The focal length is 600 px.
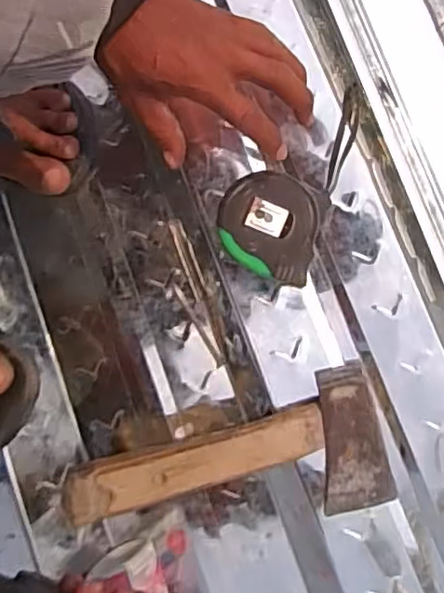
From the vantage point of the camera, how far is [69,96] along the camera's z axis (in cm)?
53.9

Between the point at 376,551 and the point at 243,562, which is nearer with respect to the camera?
the point at 376,551

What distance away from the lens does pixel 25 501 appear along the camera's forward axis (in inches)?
22.07

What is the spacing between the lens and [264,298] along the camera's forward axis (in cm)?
49.4

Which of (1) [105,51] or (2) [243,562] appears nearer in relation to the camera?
(1) [105,51]

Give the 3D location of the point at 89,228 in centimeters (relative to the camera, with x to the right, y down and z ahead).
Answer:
(-11.4, -6.7, 56.4)

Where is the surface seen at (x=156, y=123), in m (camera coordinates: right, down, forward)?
(-0.045, -0.120, 0.412)

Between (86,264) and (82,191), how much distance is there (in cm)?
6.5

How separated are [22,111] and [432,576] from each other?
0.485m

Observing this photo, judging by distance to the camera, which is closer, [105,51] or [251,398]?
[105,51]

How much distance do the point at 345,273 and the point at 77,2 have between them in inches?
14.41

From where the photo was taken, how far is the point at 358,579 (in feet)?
1.635

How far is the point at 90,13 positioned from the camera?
0.147 meters

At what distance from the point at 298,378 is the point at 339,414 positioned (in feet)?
0.153

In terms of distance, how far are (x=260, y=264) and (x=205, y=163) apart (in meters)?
0.101

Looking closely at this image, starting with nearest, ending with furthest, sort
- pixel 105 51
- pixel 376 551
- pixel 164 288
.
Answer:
pixel 105 51
pixel 376 551
pixel 164 288

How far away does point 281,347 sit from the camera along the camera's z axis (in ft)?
1.635

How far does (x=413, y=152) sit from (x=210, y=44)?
21.6cm

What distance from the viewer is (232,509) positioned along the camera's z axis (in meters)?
0.558

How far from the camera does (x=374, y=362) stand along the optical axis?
489 millimetres

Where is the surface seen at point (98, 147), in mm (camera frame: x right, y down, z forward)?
(-111, -138, 554)

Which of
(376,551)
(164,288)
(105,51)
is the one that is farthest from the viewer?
(164,288)

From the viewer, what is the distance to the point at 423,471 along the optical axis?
486mm
